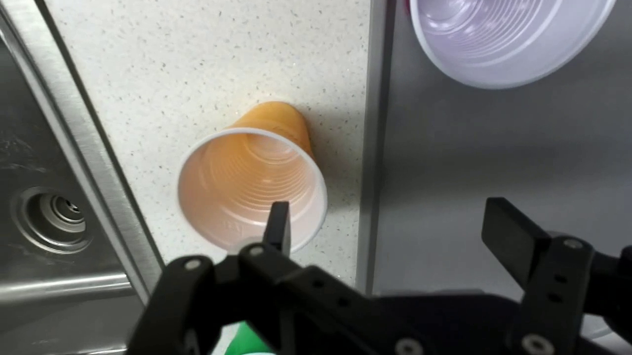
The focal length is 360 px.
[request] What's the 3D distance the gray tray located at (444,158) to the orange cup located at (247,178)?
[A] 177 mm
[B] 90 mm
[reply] [A]
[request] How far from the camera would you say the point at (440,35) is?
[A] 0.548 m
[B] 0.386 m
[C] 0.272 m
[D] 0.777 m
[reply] [C]
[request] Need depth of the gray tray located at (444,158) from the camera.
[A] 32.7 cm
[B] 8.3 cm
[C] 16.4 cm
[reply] [A]
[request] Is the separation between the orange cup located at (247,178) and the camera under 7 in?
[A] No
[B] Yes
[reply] [A]
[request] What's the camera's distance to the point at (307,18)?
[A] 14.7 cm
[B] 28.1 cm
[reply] [B]
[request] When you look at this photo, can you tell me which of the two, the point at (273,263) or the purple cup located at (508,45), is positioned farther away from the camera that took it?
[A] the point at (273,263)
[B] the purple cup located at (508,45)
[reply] [B]
